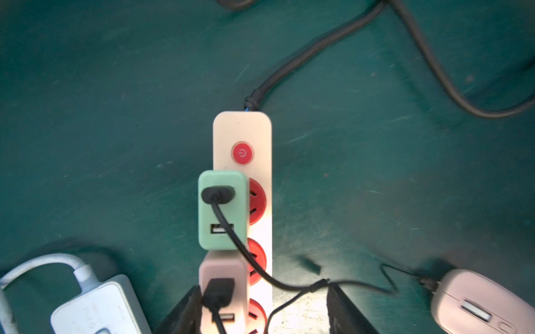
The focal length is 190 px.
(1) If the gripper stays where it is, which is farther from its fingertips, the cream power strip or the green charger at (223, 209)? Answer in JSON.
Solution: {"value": "cream power strip"}
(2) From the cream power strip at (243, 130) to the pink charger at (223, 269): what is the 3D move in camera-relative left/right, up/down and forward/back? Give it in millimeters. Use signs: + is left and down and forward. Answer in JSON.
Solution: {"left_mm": 5, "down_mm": 80, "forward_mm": -48}
